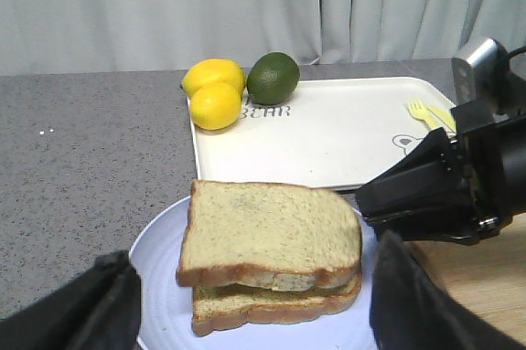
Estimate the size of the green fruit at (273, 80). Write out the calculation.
True span ≈ 7.1 cm
Endpoints: (273, 52), (273, 104)
Span in pixels = 104 - 52 = 52 px
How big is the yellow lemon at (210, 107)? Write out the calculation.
True span ≈ 6.5 cm
Endpoints: (190, 111), (241, 101)
Span in pixels = √((241 - 190)² + (111 - 101)²) = 52 px
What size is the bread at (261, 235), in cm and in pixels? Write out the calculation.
True span ≈ 13.9 cm
Endpoints: (186, 232), (361, 241)
Span in pixels = √((361 - 186)² + (241 - 232)²) = 175 px
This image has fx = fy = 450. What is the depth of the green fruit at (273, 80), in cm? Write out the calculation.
Depth = focal length × true span / span in pixels = 450 × 7.1 / 52 = 61.4 cm
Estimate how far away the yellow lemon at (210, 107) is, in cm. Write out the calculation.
Depth = focal length × true span / span in pixels = 450 × 6.5 / 52 = 56.2 cm
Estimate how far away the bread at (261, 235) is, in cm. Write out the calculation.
Depth = focal length × true span / span in pixels = 450 × 13.9 / 175 = 35.7 cm
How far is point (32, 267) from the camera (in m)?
0.39
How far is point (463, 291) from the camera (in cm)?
36.6
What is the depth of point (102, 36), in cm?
67.4
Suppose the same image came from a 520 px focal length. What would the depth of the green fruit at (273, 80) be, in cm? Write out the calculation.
Depth = focal length × true span / span in pixels = 520 × 7.1 / 52 = 71.0 cm
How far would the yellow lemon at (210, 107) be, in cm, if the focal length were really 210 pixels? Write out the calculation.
Depth = focal length × true span / span in pixels = 210 × 6.5 / 52 = 26.2 cm
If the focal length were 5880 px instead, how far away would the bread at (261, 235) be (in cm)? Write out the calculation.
Depth = focal length × true span / span in pixels = 5880 × 13.9 / 175 = 467.0 cm
